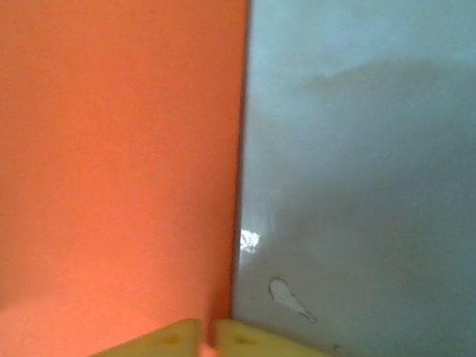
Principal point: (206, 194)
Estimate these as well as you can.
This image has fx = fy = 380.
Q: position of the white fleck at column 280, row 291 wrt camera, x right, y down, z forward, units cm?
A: (1.6, 2.1, 8.3)
